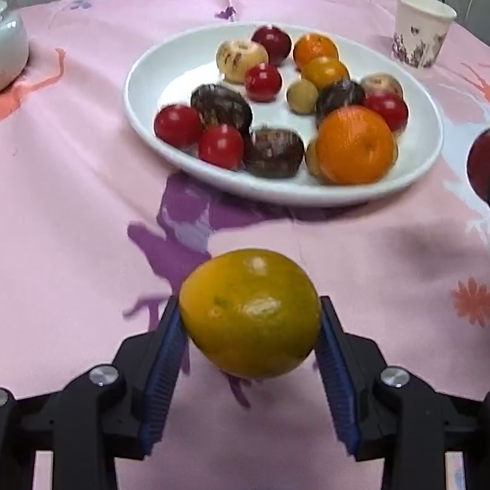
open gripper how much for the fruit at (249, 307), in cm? About 3.6 cm, judging by the image.
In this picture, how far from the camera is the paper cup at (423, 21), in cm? It's about 33.7 cm away.
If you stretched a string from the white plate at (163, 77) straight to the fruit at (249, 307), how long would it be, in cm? roughly 26.4 cm
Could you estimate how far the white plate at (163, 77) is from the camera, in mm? Around 307 mm.
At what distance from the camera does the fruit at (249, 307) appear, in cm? It's roughly 9.4 cm from the lens.
